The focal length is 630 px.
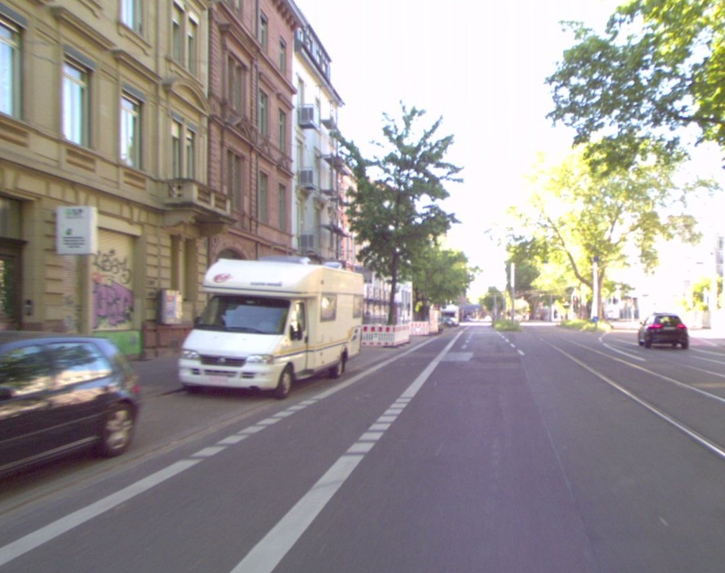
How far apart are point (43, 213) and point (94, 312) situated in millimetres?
3181

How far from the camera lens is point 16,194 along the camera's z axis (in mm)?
15028

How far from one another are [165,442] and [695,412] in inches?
304

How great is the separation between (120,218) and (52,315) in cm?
372

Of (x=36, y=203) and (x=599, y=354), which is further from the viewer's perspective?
(x=599, y=354)

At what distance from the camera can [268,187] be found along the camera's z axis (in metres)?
30.3

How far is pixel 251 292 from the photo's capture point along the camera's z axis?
42.7 ft

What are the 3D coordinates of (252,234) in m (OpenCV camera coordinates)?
(-4.11, -2.03, 26.96)

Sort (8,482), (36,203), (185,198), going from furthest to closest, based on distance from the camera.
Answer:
(185,198), (36,203), (8,482)

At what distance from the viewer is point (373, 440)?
28.1ft

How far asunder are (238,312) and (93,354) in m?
6.48

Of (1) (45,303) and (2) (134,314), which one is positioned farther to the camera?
(2) (134,314)

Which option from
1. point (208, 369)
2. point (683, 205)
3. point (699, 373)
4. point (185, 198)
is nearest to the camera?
point (208, 369)

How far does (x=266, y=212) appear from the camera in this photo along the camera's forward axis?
30185 mm

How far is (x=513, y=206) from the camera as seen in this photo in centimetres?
6323

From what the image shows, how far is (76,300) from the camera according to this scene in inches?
680

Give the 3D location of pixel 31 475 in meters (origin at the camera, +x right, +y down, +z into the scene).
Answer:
(-2.95, 1.76, 6.38)

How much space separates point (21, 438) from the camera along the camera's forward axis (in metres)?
6.23

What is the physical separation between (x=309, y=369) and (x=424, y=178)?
27.8 metres

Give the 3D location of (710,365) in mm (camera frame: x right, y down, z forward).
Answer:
(10145, 2262, 16554)

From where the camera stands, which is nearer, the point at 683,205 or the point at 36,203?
the point at 36,203

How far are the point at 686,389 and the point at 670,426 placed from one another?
4174mm

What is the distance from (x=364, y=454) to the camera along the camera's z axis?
7704mm
